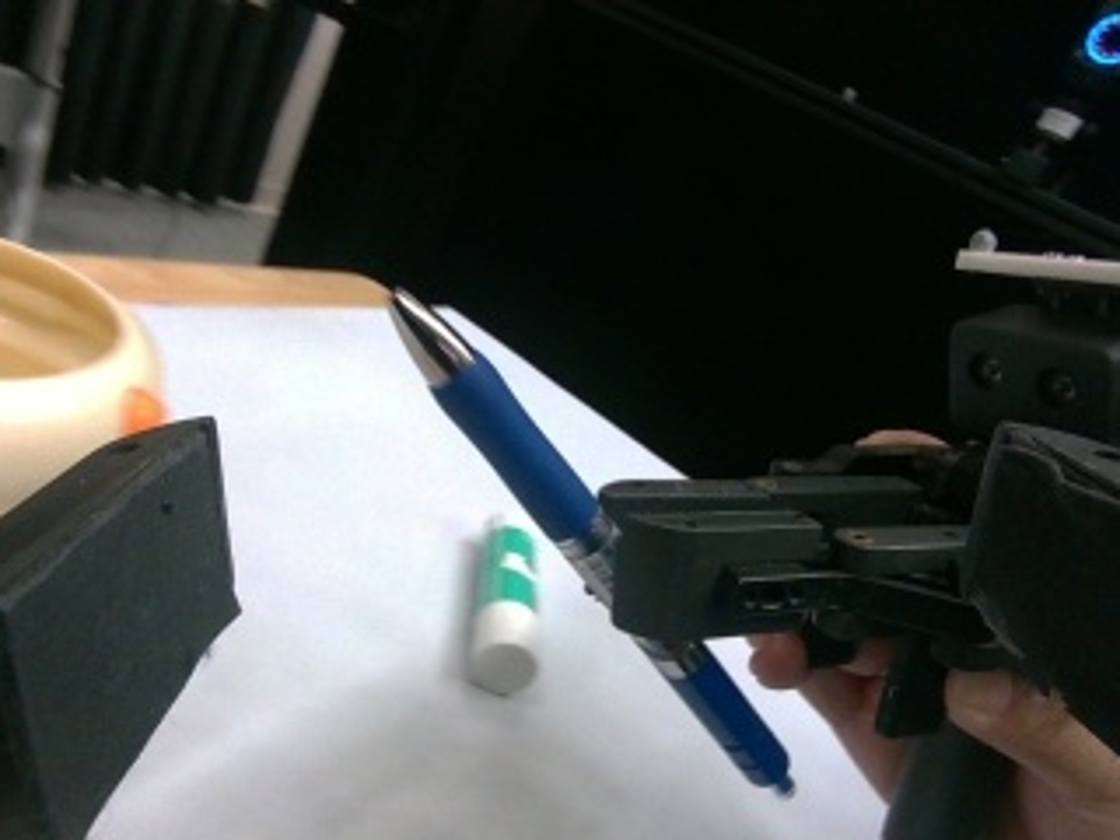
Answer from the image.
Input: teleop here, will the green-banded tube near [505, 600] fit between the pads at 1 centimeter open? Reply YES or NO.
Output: NO
